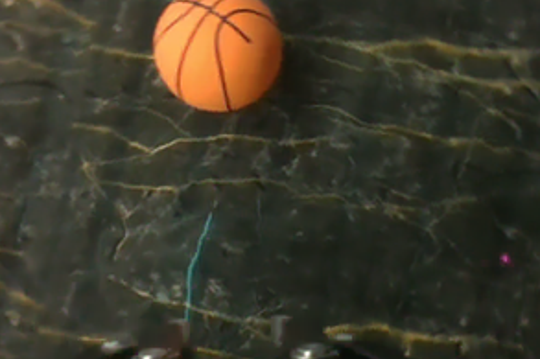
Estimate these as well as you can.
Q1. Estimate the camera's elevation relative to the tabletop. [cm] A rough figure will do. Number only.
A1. 43

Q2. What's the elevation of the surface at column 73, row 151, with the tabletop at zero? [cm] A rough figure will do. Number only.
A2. 0

